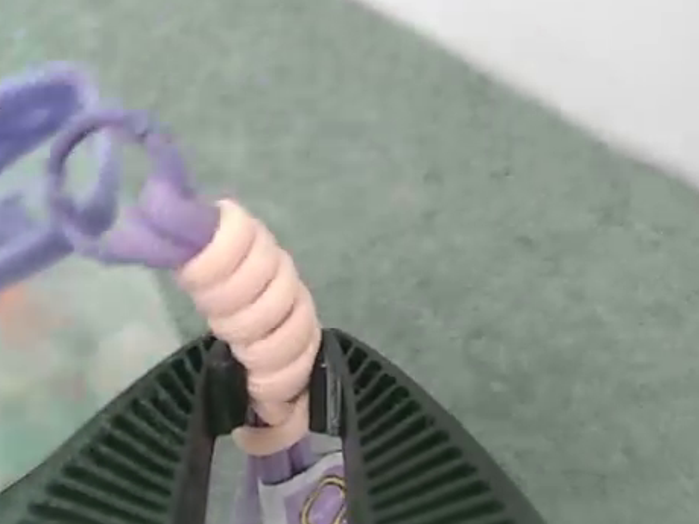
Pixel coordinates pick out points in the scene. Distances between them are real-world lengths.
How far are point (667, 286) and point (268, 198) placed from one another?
23.6cm

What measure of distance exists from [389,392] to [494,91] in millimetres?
349

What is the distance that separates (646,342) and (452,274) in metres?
0.12

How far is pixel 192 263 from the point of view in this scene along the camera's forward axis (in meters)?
0.10

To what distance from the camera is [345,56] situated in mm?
419

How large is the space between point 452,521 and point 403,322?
272mm

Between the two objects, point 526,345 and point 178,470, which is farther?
point 526,345

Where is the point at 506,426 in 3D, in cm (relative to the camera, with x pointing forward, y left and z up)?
(35.1, -7.9, -8.2)

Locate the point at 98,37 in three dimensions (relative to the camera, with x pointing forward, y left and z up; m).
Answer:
(0.387, 0.145, 0.129)

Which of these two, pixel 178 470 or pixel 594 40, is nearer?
pixel 178 470

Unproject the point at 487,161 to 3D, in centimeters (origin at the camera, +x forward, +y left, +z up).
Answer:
(41.2, -8.3, 6.0)

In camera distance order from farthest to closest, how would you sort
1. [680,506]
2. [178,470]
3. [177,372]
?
1. [680,506]
2. [177,372]
3. [178,470]

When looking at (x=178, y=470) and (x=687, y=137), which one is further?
(x=687, y=137)

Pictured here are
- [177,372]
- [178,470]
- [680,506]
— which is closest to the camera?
[178,470]

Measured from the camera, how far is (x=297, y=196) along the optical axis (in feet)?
1.23

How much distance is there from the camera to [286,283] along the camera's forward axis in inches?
4.35

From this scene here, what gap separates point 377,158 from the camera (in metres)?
0.40

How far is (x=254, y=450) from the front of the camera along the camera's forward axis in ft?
0.41

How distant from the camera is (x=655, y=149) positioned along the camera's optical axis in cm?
41.2

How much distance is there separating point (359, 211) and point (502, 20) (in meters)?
0.13

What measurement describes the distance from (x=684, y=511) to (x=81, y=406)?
297mm

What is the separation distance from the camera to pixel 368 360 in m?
0.12

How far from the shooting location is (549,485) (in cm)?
34.4
